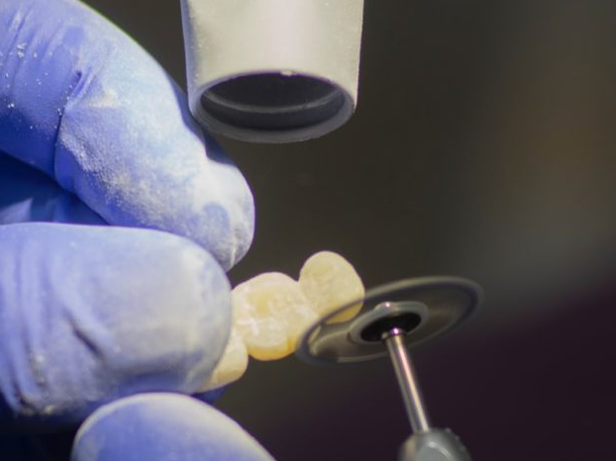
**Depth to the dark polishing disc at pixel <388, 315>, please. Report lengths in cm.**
Around 14.3 centimeters.

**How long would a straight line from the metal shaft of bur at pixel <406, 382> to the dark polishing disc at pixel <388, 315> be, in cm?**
Around 0.8 centimeters.

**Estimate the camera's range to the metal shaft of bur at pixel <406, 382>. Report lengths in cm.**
Around 14.2 centimeters.

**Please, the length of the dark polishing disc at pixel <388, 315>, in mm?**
Around 22 millimeters.

